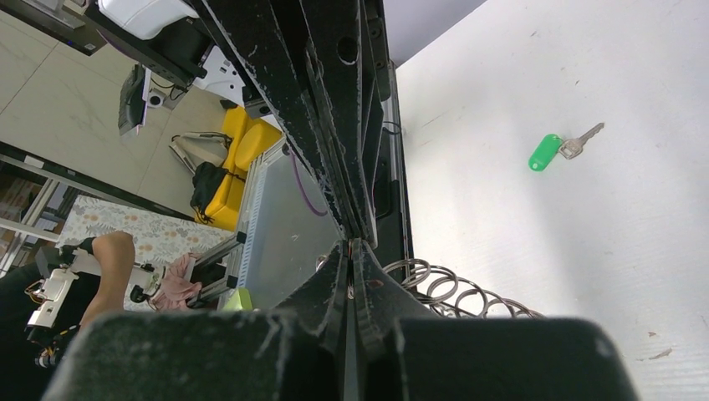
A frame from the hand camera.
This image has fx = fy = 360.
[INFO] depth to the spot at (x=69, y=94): 93.9 inches
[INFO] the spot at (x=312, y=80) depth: 5.3 inches
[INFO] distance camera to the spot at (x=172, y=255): 95.8 inches
